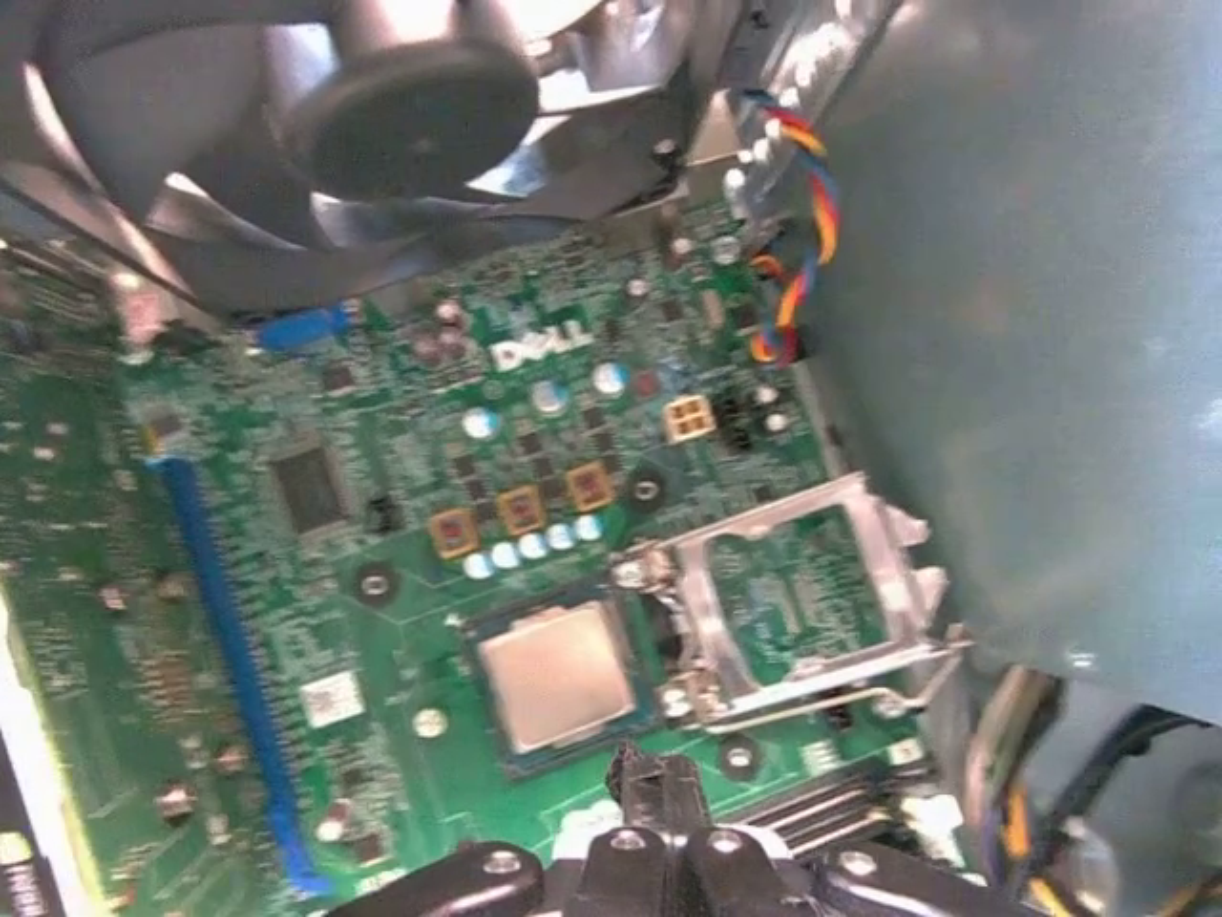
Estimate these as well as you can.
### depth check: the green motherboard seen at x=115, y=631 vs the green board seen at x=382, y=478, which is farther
My answer is the green board.

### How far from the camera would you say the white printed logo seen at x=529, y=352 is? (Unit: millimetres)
Roughly 206 millimetres from the viewpoint.

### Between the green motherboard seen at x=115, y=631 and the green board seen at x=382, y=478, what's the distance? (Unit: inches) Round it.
About 3 inches apart.

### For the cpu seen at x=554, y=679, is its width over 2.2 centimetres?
yes

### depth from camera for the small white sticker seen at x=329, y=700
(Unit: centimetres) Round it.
I'd say 19 centimetres.

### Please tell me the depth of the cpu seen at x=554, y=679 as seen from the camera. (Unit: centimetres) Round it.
Roughly 19 centimetres from the viewpoint.

